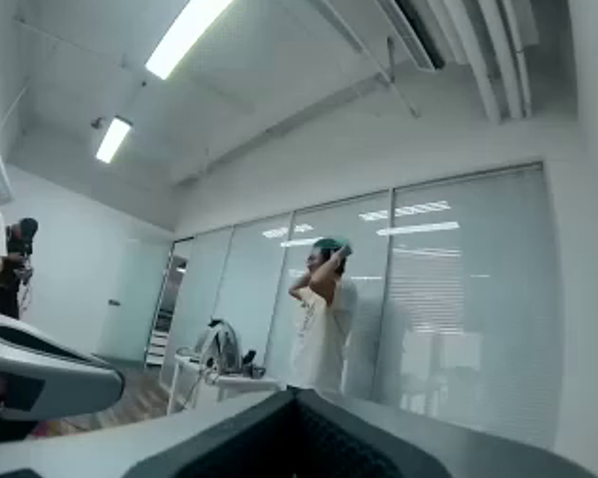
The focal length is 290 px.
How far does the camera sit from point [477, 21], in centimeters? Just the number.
118.7
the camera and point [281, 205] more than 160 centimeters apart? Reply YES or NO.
YES.
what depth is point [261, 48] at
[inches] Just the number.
94.1
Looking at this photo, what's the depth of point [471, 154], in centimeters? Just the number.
182.8
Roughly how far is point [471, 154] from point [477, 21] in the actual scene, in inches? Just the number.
35.5
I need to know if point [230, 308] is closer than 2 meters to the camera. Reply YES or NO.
NO.
